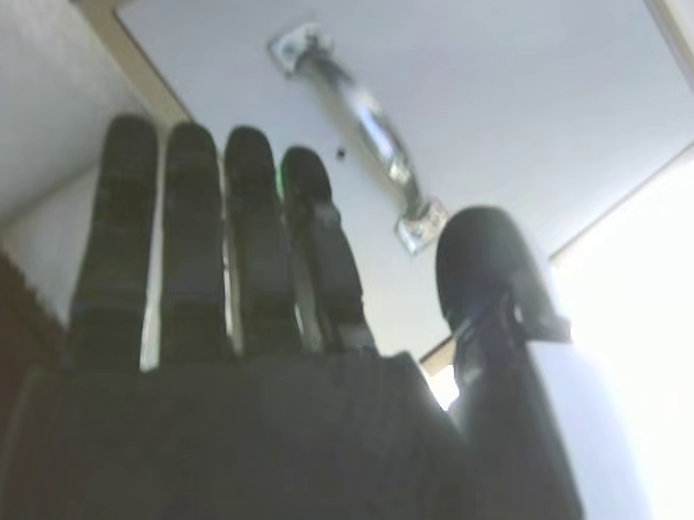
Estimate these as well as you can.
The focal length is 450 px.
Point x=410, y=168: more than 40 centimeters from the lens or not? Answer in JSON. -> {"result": false}
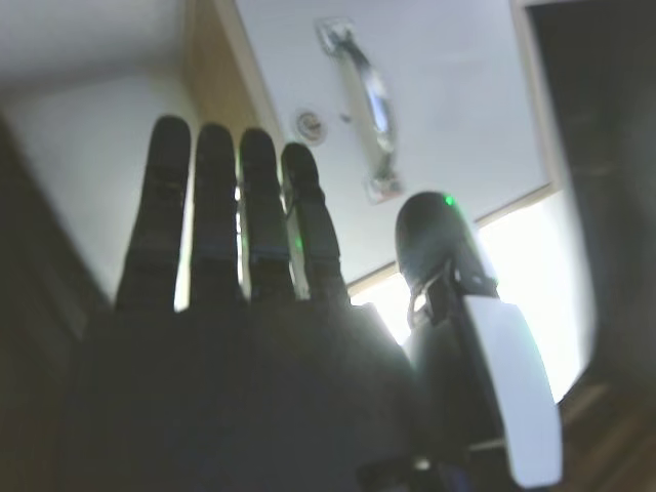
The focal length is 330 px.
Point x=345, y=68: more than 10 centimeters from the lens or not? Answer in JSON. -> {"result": true}
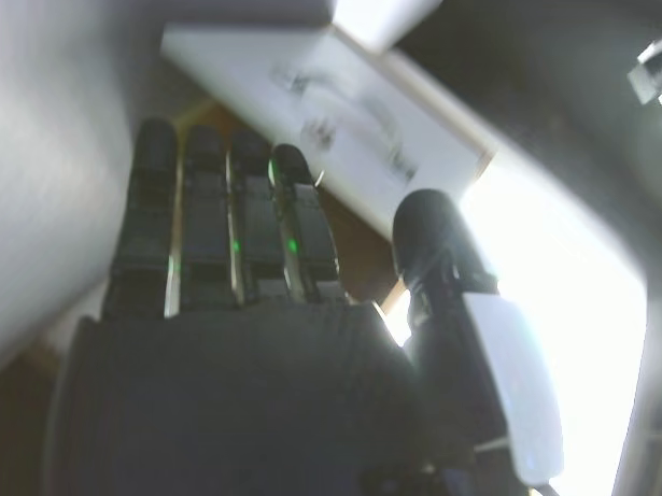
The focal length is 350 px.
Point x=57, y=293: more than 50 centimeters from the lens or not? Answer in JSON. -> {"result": false}
